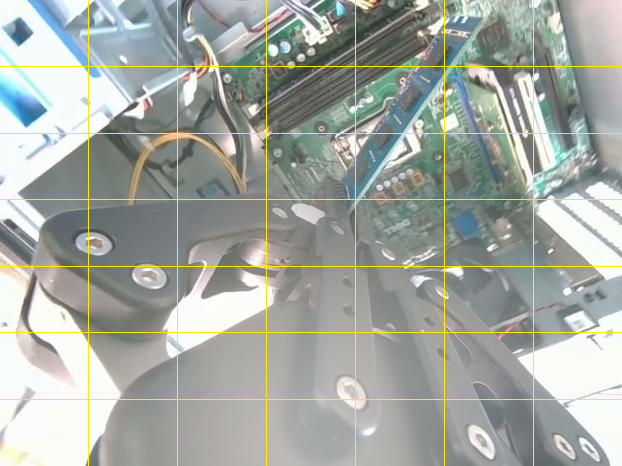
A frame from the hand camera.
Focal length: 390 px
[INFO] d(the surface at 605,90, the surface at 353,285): 11.9 in
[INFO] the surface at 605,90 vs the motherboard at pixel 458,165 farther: the motherboard at pixel 458,165
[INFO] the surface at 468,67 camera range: 10.8 in
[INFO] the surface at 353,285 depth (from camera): 3.8 in
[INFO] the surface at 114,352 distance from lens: 2.7 in
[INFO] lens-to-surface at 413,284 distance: 4.6 in
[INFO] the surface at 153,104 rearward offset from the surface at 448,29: 7.1 in
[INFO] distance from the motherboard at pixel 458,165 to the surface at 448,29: 8.4 in
